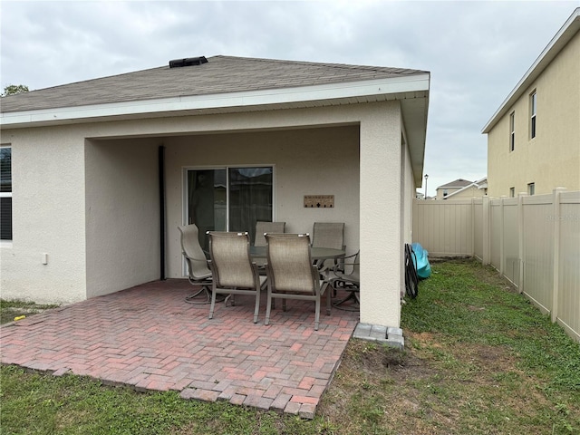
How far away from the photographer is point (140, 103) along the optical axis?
5062 millimetres

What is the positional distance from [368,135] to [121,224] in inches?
173

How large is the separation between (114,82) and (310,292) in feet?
18.4

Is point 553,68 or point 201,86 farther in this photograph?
point 553,68

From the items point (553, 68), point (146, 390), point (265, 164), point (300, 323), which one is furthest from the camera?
point (553, 68)

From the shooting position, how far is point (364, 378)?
3326mm

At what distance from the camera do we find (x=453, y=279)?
8633 millimetres

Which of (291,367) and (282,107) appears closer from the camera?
(291,367)

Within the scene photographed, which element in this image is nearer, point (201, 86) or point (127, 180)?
point (201, 86)

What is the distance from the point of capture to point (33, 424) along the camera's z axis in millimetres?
2635

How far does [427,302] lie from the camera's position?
634cm

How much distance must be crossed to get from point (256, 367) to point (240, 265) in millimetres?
1588

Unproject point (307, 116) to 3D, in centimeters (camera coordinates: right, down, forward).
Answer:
(21, -122, 462)

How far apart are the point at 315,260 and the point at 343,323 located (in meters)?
1.19

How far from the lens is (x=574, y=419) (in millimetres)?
2787

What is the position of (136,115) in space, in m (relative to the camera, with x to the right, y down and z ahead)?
(-2.07, -1.37, 5.18)

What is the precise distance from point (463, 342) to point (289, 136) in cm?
430

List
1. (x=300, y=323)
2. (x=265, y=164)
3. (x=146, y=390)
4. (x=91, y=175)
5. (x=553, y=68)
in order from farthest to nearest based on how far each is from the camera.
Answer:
(x=553, y=68) → (x=265, y=164) → (x=91, y=175) → (x=300, y=323) → (x=146, y=390)

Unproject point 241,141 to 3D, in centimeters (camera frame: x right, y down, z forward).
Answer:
(-91, -142, 719)

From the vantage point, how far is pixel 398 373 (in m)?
3.49

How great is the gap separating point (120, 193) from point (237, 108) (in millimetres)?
2945

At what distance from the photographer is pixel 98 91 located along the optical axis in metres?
6.44

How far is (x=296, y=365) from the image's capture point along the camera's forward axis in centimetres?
338
